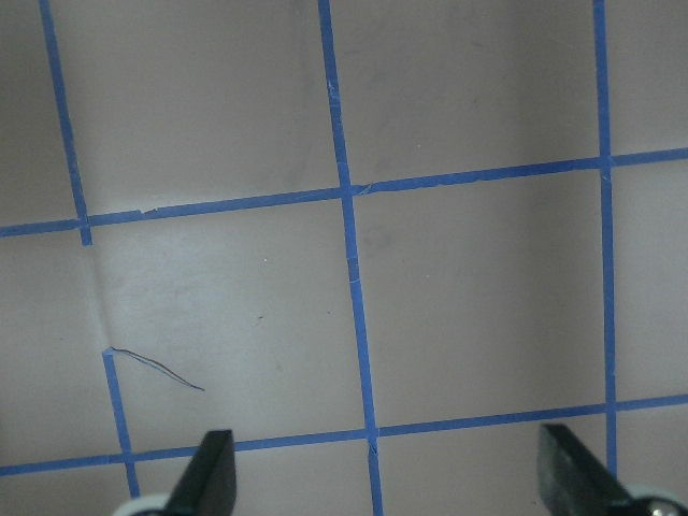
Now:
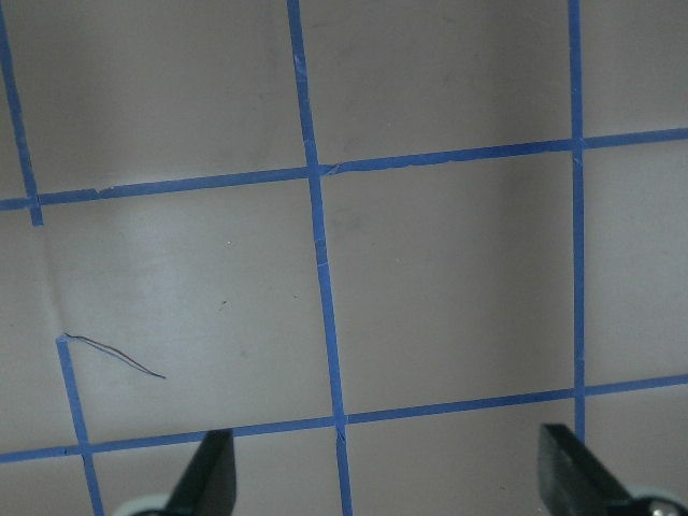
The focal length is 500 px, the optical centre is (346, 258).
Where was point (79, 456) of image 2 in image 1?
[122, 464]
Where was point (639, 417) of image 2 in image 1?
[672, 433]
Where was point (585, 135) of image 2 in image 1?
[613, 153]
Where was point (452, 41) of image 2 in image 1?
[480, 65]
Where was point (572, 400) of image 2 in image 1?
[603, 415]
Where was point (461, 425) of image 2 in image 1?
[492, 439]
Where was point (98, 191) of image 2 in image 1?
[143, 213]
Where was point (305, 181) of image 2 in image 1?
[338, 201]
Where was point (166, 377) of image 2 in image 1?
[204, 390]
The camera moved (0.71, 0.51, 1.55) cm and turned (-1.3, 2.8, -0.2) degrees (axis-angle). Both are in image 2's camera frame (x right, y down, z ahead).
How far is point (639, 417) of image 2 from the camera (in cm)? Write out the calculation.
Same point in image 1: (672, 433)
Lens distortion: small
Corrected for the turn = (672, 433) rotated by (1.3, -2.8, 0.2) degrees = (635, 416)
Parallax in x = 635 - 639 = -4 px, too small to triangulate
Depth by eye ≈ 50.1 cm
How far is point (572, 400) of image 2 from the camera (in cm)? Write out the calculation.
Same point in image 1: (603, 415)
Lens distortion: small
Corrected for the turn = (603, 415) rotated by (1.3, -2.8, 0.2) degrees = (571, 400)
Parallax in x = 571 - 572 = -1 px, too small to triangulate
Depth by eye ≈ 49.4 cm
